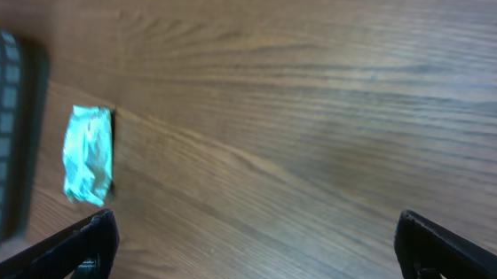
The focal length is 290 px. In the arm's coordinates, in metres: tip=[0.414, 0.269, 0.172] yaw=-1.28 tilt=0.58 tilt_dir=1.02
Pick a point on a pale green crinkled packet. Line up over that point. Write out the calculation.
Pale green crinkled packet: at (89, 151)
Where the gripper would land: (335, 159)
Error right in the picture ≈ -0.298 m
Error up in the picture ≈ -0.007 m, after correcting for the viewing angle (in raw pixels, the point is above the landing spot)
Picture right, in the arm's axes = (cos(yaw), sin(yaw)) = (cos(-1.28), sin(-1.28)) = (0.287, -0.958)
Picture up, in the arm's axes = (-sin(yaw), cos(yaw)) = (0.958, 0.287)
Move = error right × picture right + error up × picture up = -0.298 × (0.287, -0.958) + (-0.007) × (0.958, 0.287) = (-0.092, 0.283) m
New position = tip + move = (0.414, 0.269) + (-0.092, 0.283) = (0.322, 0.552) m
Distance to move = √((-0.092)² + 0.283²) = 0.298 m
Lined up to begin with (within 0.02 m)? 0.298 ≥ 0.02, so no
